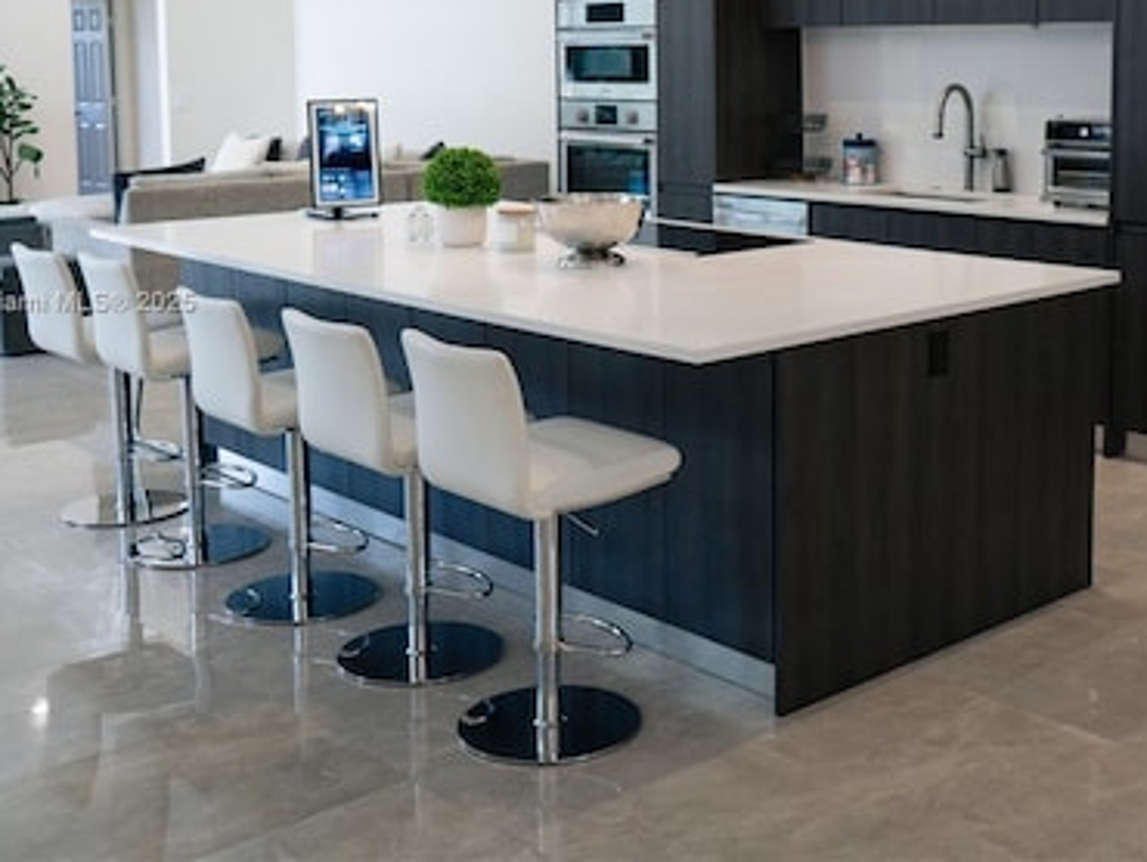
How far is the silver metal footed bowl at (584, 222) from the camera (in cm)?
453.5
